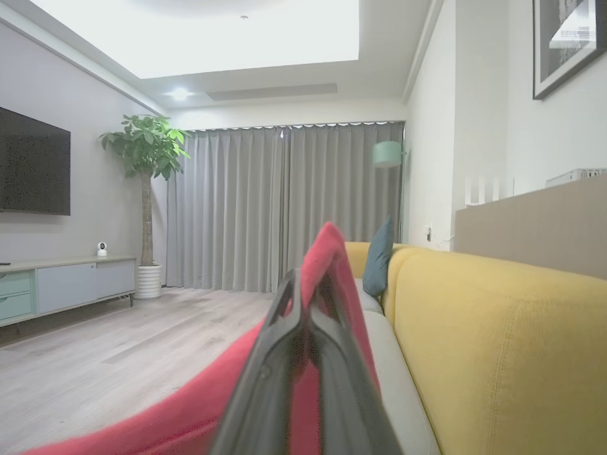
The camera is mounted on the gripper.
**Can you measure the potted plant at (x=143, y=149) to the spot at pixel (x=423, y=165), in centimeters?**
about 268.0 cm

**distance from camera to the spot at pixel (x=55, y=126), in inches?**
about 102.8 in

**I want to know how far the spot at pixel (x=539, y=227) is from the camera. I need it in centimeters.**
about 88.6 cm

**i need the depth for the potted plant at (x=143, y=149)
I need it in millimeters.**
about 3201 mm

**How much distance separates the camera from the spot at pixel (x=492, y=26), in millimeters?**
about 1736 mm

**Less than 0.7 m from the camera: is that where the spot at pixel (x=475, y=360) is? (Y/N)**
Y

